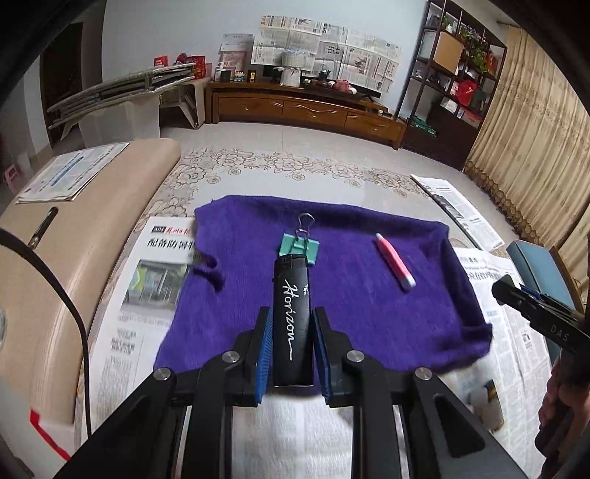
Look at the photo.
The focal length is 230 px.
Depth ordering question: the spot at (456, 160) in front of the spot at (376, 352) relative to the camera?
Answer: No.
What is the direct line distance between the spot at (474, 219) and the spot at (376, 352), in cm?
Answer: 48.5cm.
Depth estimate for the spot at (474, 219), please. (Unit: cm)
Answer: 43.1cm.
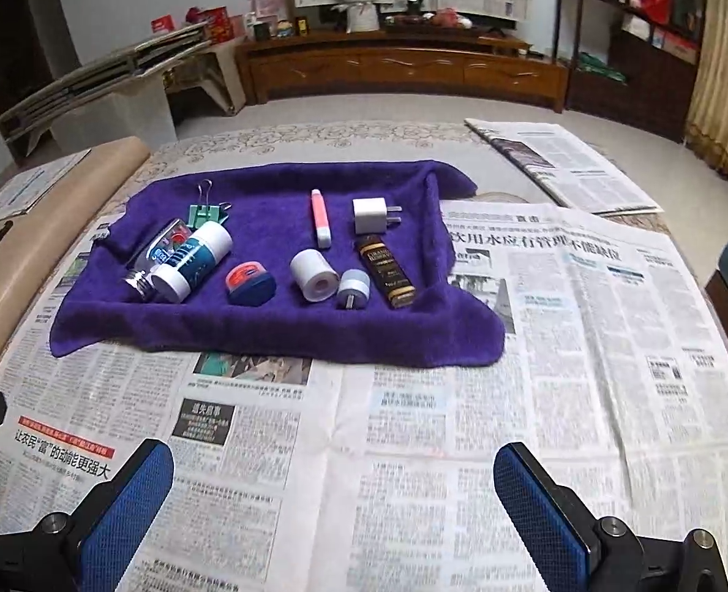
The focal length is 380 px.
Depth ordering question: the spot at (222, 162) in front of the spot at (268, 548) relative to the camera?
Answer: No.
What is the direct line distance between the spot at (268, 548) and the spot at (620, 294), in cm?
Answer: 34.2cm.
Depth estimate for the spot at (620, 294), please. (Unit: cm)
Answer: 28.7cm.
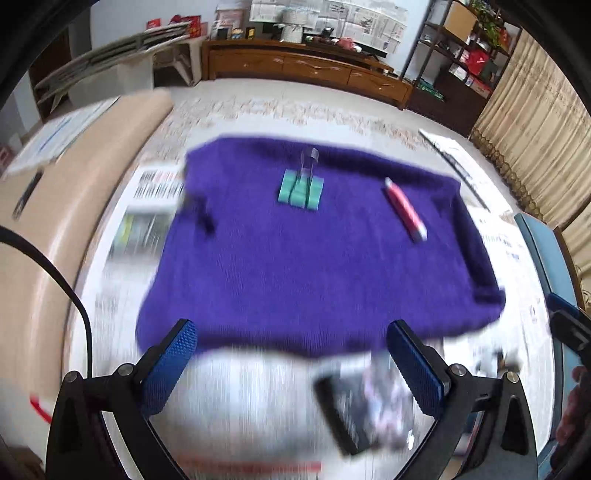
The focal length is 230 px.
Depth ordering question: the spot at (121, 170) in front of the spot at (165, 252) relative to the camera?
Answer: No.
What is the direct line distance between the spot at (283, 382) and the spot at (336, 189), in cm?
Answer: 20.3cm.
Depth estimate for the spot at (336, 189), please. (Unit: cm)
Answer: 24.6cm.
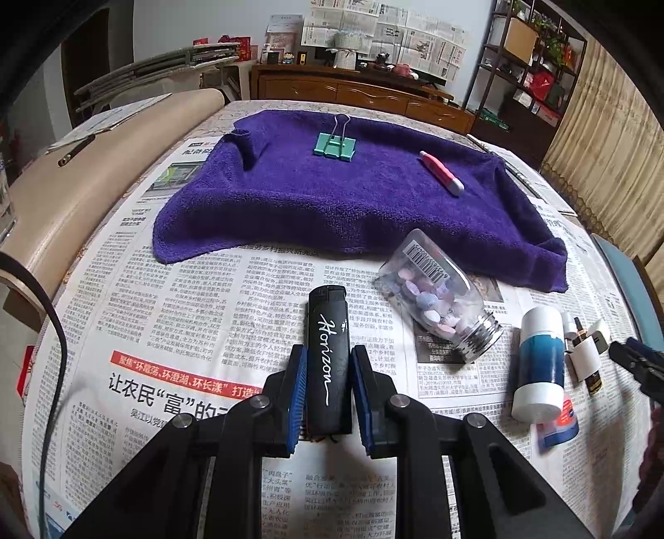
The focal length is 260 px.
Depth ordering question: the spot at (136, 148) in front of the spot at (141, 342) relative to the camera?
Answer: No.
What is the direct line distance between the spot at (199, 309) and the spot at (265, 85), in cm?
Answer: 207.6cm.
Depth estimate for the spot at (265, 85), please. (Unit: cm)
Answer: 144.5cm.
